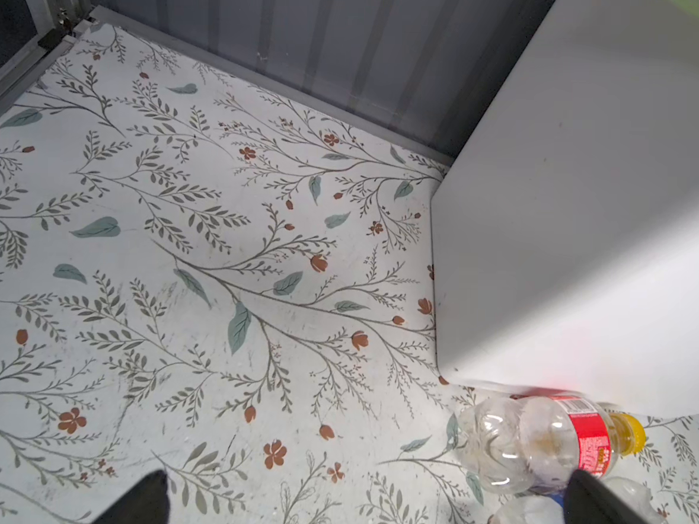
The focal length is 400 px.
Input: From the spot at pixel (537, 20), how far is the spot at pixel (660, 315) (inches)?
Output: about 11.7 in
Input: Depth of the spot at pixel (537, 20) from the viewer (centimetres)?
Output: about 37.6 cm
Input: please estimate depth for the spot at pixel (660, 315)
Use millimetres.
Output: about 203 mm
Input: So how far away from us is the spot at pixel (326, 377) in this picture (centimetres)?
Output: about 31.4 cm
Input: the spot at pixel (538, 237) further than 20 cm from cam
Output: yes
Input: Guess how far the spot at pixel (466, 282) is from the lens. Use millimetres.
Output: about 317 mm
